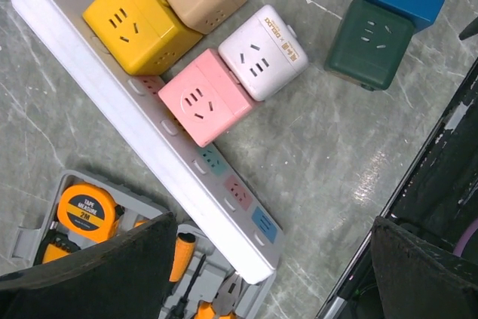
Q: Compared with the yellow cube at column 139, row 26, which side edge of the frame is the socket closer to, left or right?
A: Right.
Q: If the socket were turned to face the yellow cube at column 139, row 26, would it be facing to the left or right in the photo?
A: Left.
